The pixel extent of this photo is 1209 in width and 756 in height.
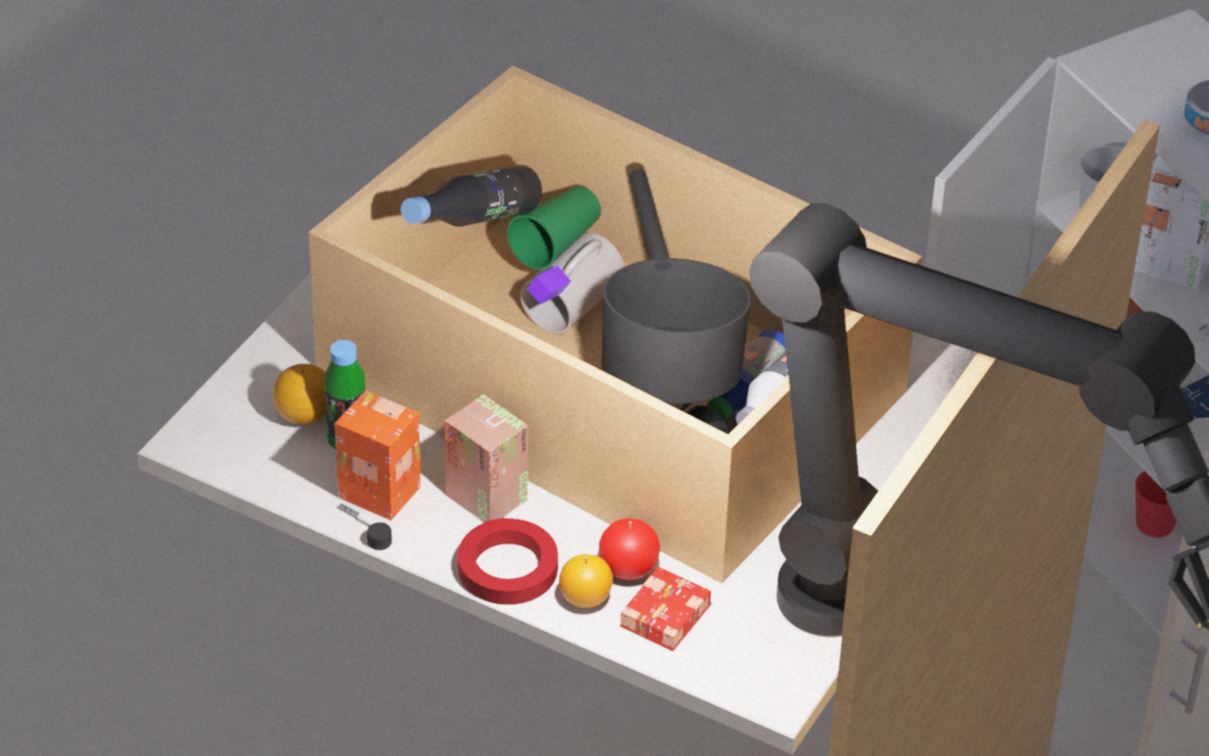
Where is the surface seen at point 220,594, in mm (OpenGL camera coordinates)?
(-558, -315, -4762)

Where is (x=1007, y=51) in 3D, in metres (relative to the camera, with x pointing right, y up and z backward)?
(0.706, 0.572, -5.747)

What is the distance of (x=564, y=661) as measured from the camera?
4.68 meters

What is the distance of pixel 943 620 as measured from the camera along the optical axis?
3.73 meters

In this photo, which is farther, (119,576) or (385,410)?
(119,576)

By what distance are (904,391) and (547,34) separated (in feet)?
6.31

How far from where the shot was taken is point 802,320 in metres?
3.42

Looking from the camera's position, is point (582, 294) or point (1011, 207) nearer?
point (582, 294)

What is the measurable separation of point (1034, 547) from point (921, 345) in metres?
0.29

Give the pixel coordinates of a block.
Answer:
(549, 284)

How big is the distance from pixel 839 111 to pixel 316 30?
92.9 cm

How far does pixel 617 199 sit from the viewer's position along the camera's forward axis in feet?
13.44

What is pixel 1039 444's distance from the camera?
3.84 meters

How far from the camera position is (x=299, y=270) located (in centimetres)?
528.3

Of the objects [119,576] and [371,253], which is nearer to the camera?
[371,253]

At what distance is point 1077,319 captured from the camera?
3.42 m

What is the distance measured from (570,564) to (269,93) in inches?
82.89

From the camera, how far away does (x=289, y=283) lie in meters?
5.26
